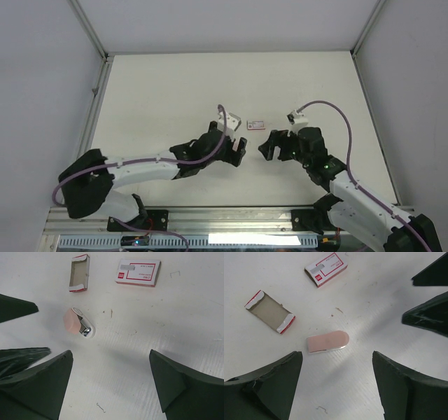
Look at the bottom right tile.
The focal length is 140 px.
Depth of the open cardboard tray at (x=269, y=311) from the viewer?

Maybe 22.8 centimetres.

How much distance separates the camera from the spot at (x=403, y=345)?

It's roughly 24.5 centimetres from the lens.

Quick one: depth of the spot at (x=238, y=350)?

It's 21.5 centimetres away.

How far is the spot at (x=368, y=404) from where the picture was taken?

Its depth is about 22.4 centimetres.

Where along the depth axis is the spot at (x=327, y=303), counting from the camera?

Estimated at 24.2 centimetres.

